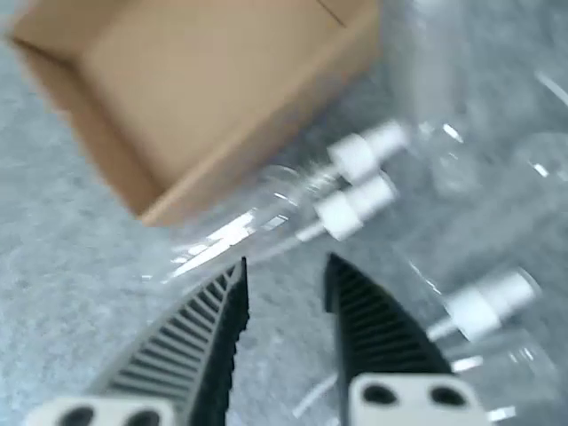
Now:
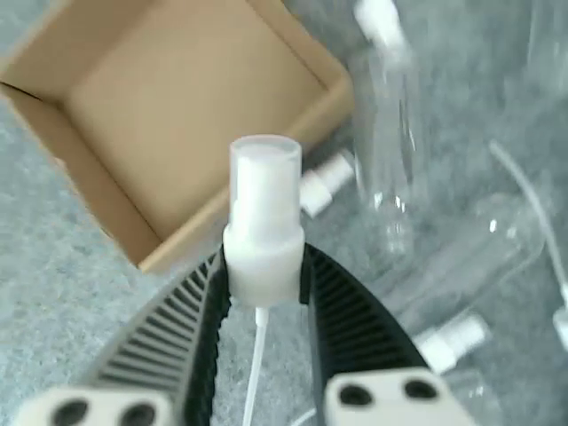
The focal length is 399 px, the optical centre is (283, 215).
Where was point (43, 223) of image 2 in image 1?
[50, 188]
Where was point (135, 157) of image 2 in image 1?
[143, 115]
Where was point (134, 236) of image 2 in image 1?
[139, 190]
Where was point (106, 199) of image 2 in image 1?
[111, 153]
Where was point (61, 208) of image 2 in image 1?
[69, 172]
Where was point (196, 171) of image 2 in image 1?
[206, 127]
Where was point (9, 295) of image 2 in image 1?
[13, 264]
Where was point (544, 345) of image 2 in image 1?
out of view
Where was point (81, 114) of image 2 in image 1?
[89, 75]
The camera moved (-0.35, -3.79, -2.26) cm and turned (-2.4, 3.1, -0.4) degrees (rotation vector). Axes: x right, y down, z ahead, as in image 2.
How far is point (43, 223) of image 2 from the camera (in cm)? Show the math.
In image 1: (50, 188)
Lens distortion: small
With the camera's turn undone = (50, 188) rotated by (2.4, -3.1, 0.4) degrees = (19, 168)
Parallax in y = 168 − 223 = -55 px
Pixels from centre = 168 − 215 = -47 px
Depth = (focal length × move down − pixels from centre × move ahead) ÷ parallax = (399 × (-3.79) − (-47) × (-2.26)) ÷ (-55) = (-1512.21 − 106.22) ÷ (-55) = -1618.43 ÷ (-55) = 29.4 cm
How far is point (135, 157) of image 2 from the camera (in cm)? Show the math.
In image 1: (143, 115)
Lens distortion: small
With the camera's turn undone = (143, 115) rotated by (2.4, -3.1, 0.4) degrees = (117, 94)
Parallax in y = 94 − 157 = -63 px
Pixels from centre = 94 − 215 = -121 px
Depth = (focal length × move down − pixels from centre × move ahead) ÷ parallax = (399 × (-3.79) − (-121) × (-2.26)) ÷ (-63) = (-1512.21 − 273.46) ÷ (-63) = -1785.67 ÷ (-63) = 28.3 cm
